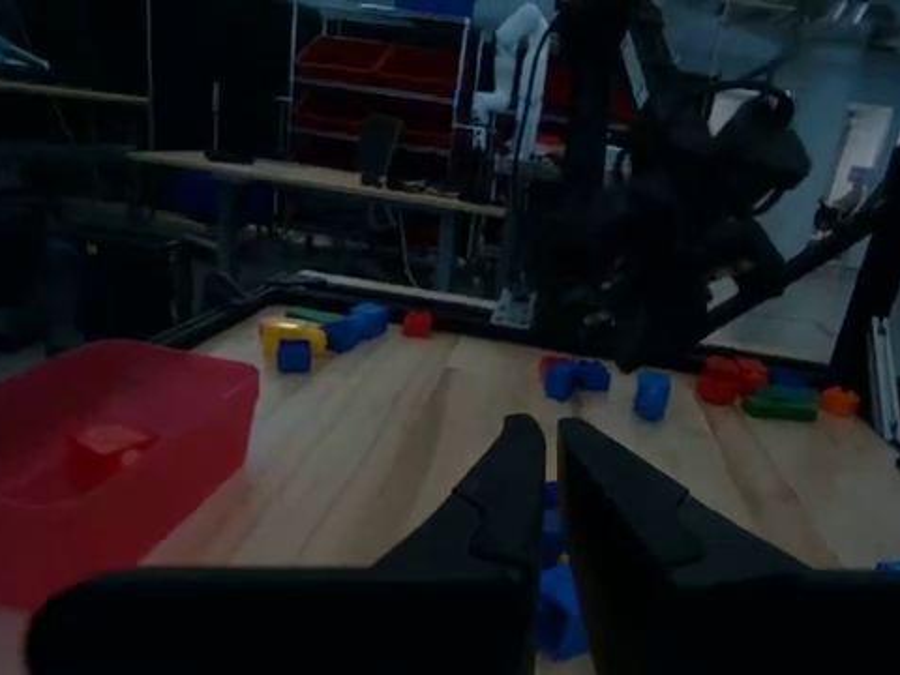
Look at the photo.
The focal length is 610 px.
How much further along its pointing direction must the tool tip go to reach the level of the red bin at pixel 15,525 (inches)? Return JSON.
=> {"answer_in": 4.9}
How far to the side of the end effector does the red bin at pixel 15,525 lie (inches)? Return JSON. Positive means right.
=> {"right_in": -8.8}
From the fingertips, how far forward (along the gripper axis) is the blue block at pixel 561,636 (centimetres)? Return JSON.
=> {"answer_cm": 14.0}
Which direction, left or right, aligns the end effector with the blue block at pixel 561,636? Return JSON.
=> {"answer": "right"}
